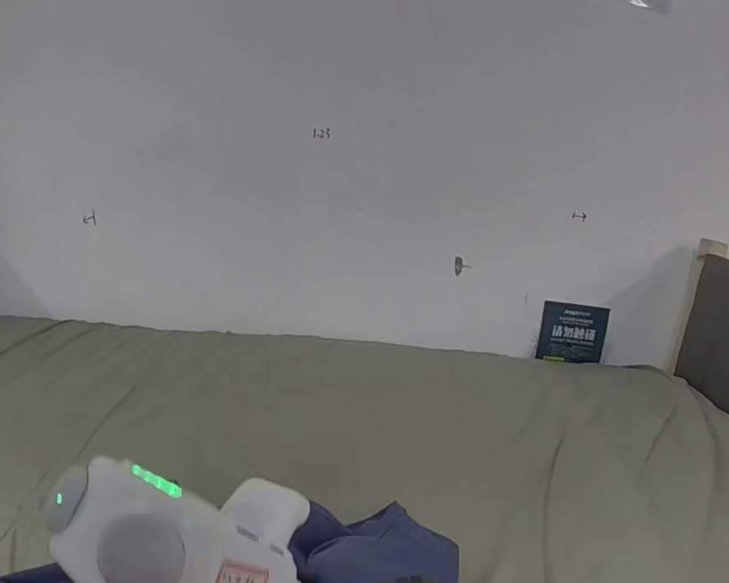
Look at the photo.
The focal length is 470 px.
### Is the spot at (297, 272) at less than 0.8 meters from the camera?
No.

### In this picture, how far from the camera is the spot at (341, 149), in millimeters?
1044 millimeters.

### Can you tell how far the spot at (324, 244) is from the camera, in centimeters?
109.6 centimeters.

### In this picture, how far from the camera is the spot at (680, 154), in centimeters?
93.8 centimeters.

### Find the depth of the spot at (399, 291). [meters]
1.102 meters.

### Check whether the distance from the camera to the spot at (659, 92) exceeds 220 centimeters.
No.

